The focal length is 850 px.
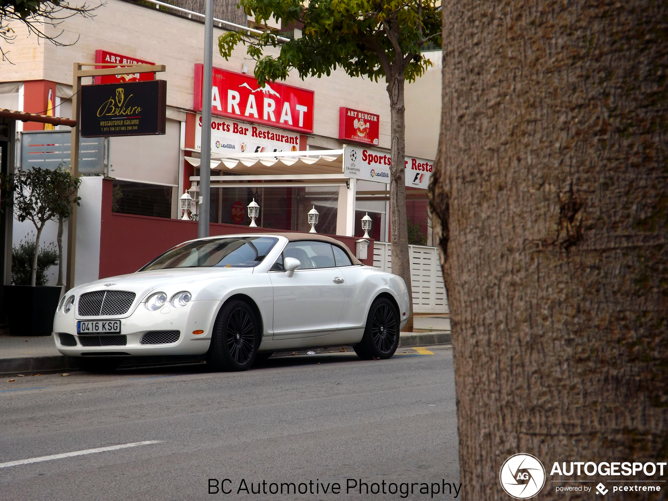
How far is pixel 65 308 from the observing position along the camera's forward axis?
936 cm

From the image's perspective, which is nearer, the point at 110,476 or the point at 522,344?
the point at 522,344

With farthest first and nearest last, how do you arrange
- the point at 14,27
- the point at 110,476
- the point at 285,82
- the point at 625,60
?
the point at 285,82 > the point at 14,27 > the point at 110,476 > the point at 625,60

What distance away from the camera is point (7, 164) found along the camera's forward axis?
1300 cm

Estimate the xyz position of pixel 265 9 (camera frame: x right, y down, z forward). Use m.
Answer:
(-1.18, -4.14, 14.53)

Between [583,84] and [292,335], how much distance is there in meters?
8.48

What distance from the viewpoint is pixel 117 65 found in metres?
15.2

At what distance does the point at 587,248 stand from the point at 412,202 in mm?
26994

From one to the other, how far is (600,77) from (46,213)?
1253cm

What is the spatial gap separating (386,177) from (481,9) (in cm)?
1901

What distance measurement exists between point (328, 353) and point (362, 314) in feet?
6.67

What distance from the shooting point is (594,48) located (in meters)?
1.58

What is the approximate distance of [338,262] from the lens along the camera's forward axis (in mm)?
10898

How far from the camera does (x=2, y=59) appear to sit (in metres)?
20.4

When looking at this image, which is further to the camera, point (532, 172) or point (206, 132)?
point (206, 132)

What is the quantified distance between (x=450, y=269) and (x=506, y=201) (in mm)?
208

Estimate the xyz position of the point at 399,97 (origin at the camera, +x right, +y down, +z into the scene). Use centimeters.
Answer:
(117, -271, 1501)

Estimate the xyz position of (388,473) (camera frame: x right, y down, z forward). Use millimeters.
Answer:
(306, 1247, 4723)

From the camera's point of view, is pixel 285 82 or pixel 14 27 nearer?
pixel 14 27

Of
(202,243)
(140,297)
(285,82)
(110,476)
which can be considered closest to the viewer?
(110,476)

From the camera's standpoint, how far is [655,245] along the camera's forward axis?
1533mm

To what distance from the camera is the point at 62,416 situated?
257 inches

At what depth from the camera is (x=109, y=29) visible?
20.9 meters
